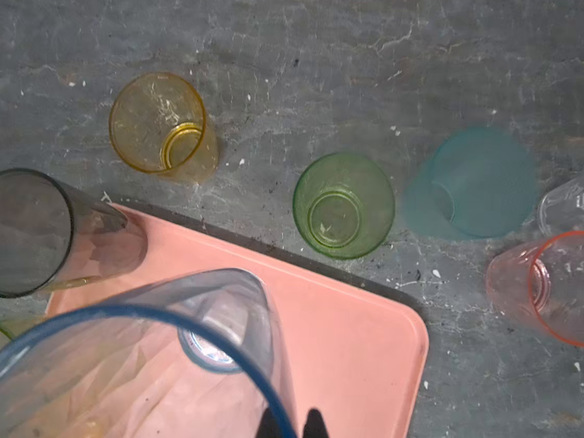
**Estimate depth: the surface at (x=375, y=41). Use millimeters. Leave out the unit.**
397

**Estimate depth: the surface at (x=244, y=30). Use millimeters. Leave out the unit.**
405

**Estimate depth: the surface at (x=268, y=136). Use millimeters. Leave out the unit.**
389

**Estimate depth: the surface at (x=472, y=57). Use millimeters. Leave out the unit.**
391

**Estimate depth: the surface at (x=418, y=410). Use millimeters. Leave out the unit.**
350

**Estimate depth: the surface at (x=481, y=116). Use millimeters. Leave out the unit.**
383

